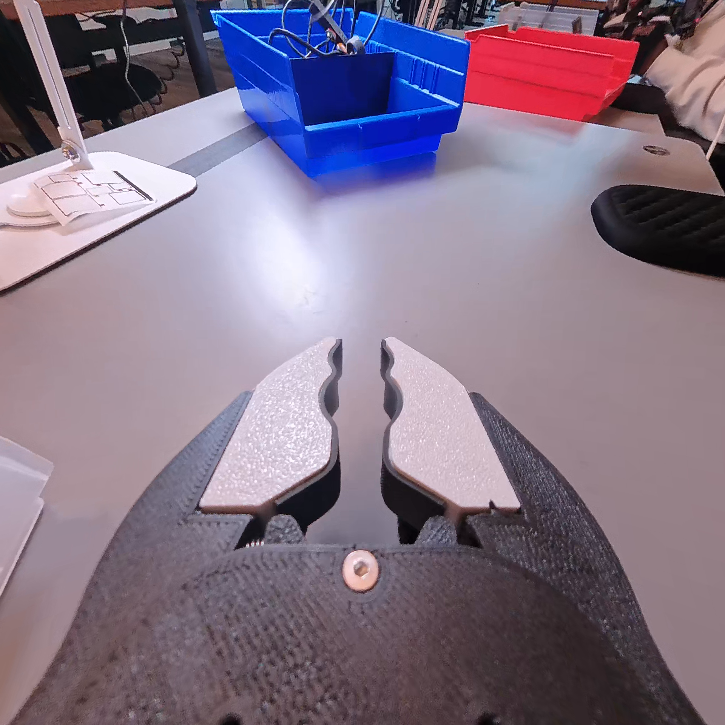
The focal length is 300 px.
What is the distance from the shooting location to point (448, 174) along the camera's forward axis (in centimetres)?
37.4

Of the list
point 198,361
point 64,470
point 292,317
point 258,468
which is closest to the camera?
point 258,468

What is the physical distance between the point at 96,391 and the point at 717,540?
0.34 metres

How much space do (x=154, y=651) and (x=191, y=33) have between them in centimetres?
83.6

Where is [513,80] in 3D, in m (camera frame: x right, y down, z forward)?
(0.293, -0.546, 0.590)

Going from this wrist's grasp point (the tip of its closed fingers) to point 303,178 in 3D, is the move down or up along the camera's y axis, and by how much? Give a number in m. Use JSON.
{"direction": "up", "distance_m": 0.205}

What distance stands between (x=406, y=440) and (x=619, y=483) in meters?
0.15

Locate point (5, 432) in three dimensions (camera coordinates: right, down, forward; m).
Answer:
(-0.192, 0.038, 0.164)

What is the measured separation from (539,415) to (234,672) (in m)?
0.19

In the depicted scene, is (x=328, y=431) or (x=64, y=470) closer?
(x=328, y=431)

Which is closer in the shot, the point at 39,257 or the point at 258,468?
the point at 258,468

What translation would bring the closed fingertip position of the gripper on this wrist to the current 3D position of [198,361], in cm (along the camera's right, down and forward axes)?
(-10.5, 0.9, 5.2)

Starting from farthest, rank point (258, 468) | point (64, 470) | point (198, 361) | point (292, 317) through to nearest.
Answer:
point (292, 317) > point (198, 361) > point (64, 470) > point (258, 468)

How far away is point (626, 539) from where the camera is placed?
145 mm

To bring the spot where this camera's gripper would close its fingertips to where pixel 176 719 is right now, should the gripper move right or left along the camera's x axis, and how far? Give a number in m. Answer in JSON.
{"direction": "left", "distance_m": 0.022}

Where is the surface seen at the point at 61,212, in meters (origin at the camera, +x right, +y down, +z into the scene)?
(-0.263, -0.131, 0.266)

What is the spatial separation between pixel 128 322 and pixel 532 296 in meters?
0.30

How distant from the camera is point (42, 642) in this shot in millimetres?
116

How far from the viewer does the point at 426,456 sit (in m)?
0.07

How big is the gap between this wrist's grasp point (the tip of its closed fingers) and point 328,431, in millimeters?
70

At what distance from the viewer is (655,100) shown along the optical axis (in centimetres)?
67.9

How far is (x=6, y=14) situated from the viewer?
0.93 m

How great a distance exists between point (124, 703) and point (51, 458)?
17.7 cm

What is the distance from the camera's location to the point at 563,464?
16.5 centimetres

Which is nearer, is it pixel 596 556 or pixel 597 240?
pixel 596 556

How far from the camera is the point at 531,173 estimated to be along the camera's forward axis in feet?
1.25

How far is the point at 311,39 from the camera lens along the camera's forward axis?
46.3 centimetres
